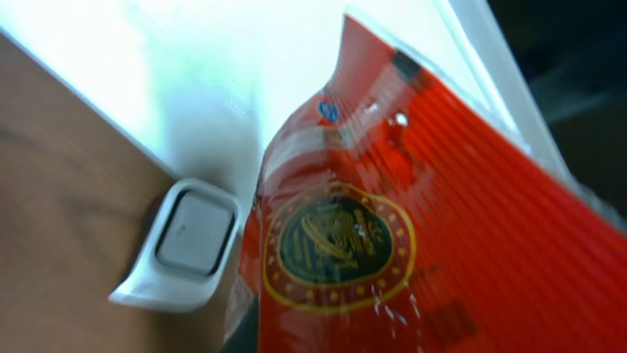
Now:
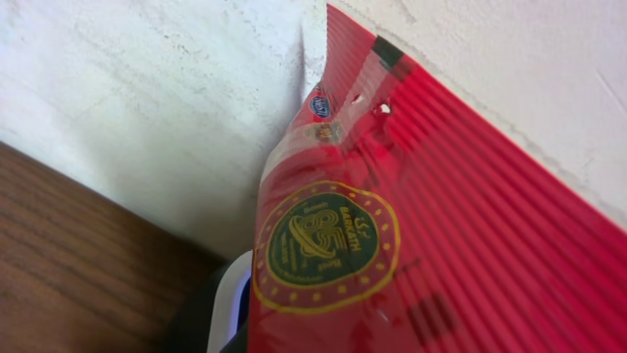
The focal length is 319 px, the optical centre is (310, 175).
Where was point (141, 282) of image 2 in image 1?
[144, 183]
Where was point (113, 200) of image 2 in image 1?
[137, 141]
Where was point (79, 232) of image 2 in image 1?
[120, 154]
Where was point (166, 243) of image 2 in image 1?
[158, 168]
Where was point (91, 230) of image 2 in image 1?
[125, 154]
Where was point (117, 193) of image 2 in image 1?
[139, 138]
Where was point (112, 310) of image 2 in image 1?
[129, 190]
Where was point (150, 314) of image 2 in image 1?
[145, 197]
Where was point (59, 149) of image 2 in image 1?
[117, 113]
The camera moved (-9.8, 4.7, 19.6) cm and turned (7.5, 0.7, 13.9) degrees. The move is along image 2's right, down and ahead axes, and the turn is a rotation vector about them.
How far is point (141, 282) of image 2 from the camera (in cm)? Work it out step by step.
In image 1: (144, 183)
Lens distortion: small
Corrected for the turn = (144, 183) rotated by (-7.5, -0.7, -13.9) degrees = (148, 266)
Parallax in y = 266 − 282 = -16 px
Pixels from centre = 266 − 175 = 91 px
Depth = (focal length × move down − pixels from centre × move ahead) ÷ parallax = (319 × 4.7 − 91 × 19.6) ÷ (-16) = (1499.3 − 1783.6) ÷ (-16) = -284.3 ÷ (-16) = 17.8 cm
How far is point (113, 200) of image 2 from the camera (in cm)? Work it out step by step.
In image 1: (137, 141)
Lens distortion: small
Corrected for the turn = (137, 141) rotated by (-7.5, -0.7, -13.9) degrees = (133, 226)
Parallax in y = 226 − 200 = 26 px
Pixels from centre = 226 − 175 = 51 px
Depth = (focal length × move down − pixels from centre × move ahead) ÷ parallax = (319 × 4.7 − 51 × 19.6) ÷ 26 = (1499.3 − 999.6) ÷ 26 = 499.7 ÷ 26 = 19.2 cm
